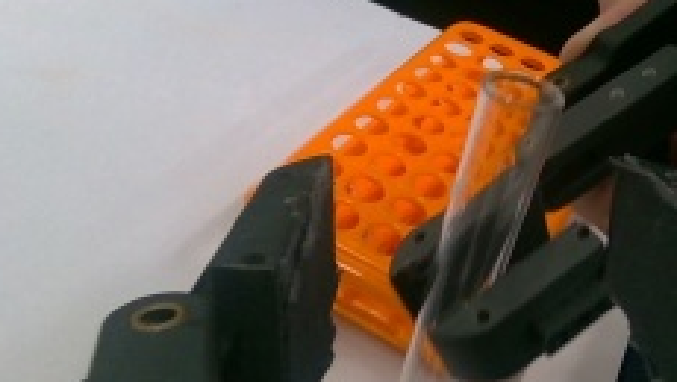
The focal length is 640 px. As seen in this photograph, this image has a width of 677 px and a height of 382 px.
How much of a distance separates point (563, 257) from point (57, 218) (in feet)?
0.86

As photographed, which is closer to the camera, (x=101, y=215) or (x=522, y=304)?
(x=522, y=304)

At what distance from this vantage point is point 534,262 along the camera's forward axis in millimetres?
124

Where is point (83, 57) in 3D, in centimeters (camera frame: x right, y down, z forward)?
(-15.9, -8.4, 42.0)

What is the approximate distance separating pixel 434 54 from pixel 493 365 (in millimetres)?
295

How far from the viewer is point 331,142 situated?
0.31 m

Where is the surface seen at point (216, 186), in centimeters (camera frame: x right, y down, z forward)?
(-6.3, -0.2, 34.7)

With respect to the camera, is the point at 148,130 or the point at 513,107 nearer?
the point at 513,107

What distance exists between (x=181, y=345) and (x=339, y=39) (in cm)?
44.0

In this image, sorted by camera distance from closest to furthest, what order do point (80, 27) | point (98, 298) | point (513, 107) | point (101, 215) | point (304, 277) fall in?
point (304, 277), point (513, 107), point (98, 298), point (101, 215), point (80, 27)

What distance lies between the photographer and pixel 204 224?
326 mm

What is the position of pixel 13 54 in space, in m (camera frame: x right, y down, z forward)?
(-0.198, -0.084, 0.413)

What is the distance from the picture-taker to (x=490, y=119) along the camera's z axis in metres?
0.11

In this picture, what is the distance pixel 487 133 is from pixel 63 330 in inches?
8.66

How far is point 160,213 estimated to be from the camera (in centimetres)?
32.8

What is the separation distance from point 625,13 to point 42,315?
24.8 cm

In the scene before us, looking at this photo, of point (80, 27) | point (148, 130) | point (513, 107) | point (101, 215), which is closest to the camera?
point (513, 107)

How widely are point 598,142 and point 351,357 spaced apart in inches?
6.56

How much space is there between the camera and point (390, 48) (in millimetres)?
488

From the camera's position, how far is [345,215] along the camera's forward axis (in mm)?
278

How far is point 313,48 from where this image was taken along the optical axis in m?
0.47

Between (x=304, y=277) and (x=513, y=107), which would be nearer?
(x=304, y=277)

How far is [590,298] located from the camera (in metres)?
0.12
